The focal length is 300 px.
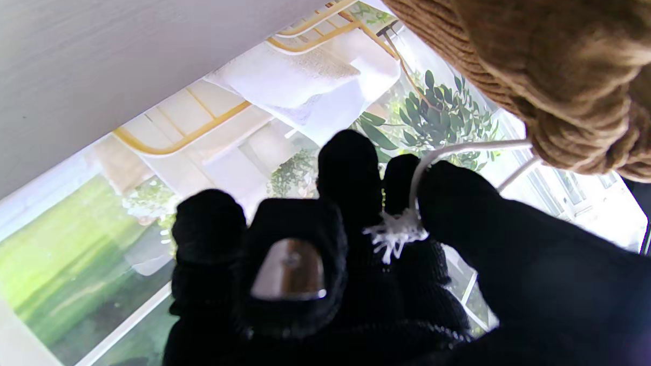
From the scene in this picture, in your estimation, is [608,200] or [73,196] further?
[608,200]

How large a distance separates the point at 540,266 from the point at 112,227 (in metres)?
0.469

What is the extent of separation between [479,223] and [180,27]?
368 mm

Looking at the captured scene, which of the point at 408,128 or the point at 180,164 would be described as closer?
the point at 180,164

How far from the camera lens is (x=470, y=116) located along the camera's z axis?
2.348ft

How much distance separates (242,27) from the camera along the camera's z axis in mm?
422

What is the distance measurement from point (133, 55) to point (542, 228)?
1.237ft

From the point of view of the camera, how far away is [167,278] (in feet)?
1.307

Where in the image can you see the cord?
[472,146]

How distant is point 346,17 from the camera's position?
60.1cm

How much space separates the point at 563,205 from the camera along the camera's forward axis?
861 mm

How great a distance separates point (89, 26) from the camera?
9.58 inches

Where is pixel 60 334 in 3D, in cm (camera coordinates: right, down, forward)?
(-30.9, 17.7, 35.5)

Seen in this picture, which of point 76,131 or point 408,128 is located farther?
point 408,128

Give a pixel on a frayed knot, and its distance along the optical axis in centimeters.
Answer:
(395, 234), 10.1 centimeters

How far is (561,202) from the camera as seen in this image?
33.90 inches

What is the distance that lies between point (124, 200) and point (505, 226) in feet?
1.516

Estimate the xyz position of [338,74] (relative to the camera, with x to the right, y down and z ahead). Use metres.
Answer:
(0.025, -0.208, 0.560)

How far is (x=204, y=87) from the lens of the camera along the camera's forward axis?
47.6cm
